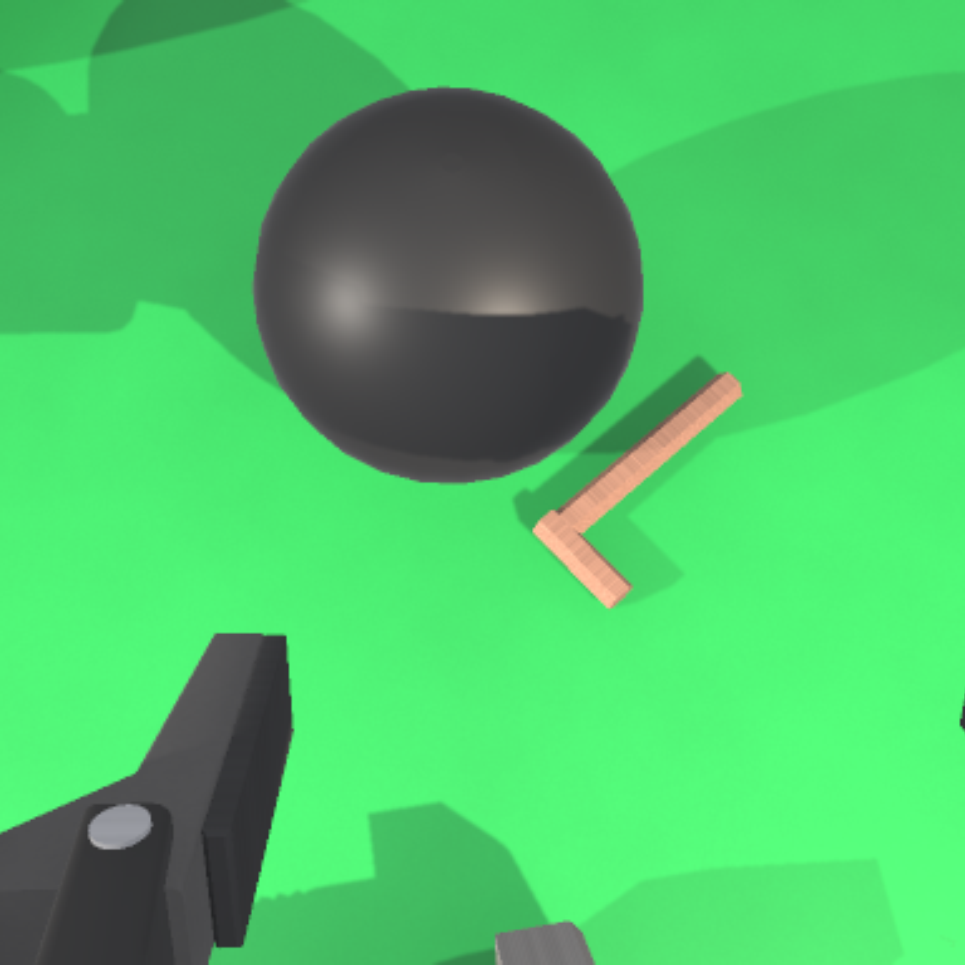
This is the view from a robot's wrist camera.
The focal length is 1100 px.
<question>Do I correct left or right to get aligned with the ball?</question>
<answer>left</answer>
<question>Verify: TCP axis passes within 4.9 cm of the surface at (x=478, y=338). Return a boolean.</question>
<answer>true</answer>
<question>In camera terms, does the TCP go up or down to point at the ball?</question>
<answer>up</answer>
<question>Tell me the along-axis distance from the gripper's tips to the hex key. (Unit: cm) Digits only.</question>
<answer>8.9</answer>
<question>Distance the end effector must still advance to come level with the ball? (Unit: cm) Digits only.</question>
<answer>5.4</answer>
